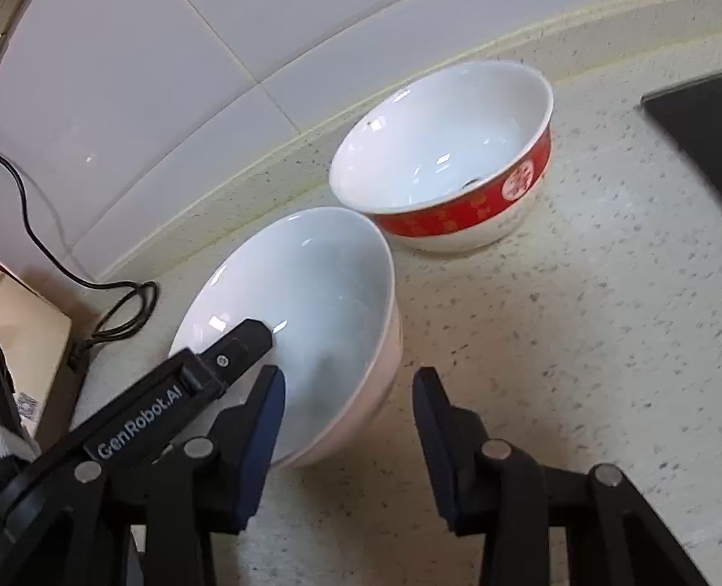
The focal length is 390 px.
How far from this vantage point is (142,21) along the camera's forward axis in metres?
0.197

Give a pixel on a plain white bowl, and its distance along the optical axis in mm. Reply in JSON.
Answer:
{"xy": [299, 321], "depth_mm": 163}

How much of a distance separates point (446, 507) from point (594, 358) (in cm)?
9.3

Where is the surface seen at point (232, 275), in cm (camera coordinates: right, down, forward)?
(-6.0, -0.8, 17.5)

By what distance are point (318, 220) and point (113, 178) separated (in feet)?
0.931

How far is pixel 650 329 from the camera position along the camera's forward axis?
0.117 m

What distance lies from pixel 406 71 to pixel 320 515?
0.899ft

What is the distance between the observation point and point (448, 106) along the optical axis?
0.629ft

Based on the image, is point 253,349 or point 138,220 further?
point 138,220

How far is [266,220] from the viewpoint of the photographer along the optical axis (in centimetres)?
32.4

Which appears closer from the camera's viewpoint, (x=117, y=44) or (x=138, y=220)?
(x=117, y=44)

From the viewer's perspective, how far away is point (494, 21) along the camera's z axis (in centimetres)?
20.2

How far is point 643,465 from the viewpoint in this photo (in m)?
0.095

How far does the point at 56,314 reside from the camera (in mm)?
380

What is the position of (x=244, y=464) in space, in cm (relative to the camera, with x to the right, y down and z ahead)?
(-2.4, 3.6, 7.3)

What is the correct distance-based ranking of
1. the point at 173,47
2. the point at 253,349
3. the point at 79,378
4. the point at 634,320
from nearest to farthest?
the point at 634,320, the point at 253,349, the point at 173,47, the point at 79,378

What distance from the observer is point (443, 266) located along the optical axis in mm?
191

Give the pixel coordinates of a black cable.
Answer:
[31, 226]

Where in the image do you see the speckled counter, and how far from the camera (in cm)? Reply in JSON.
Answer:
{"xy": [593, 357], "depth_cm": 12.6}

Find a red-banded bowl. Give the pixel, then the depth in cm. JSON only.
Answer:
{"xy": [443, 157], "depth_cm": 20.1}

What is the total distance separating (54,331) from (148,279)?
14.3 centimetres
